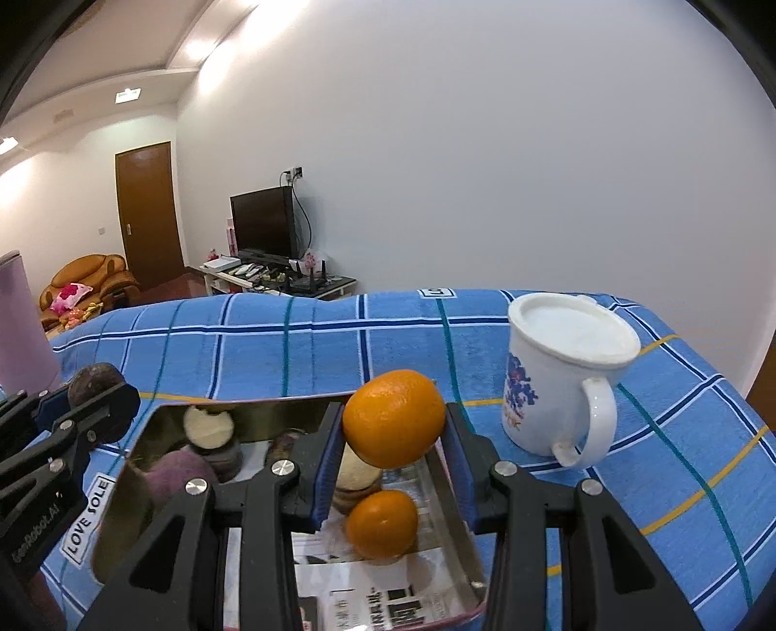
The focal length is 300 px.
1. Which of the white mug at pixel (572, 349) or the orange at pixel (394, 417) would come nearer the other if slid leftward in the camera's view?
The white mug
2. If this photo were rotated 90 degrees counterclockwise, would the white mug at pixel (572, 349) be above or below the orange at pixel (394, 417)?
Above
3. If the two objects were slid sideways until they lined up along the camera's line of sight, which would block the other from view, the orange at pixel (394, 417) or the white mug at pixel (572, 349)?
The orange
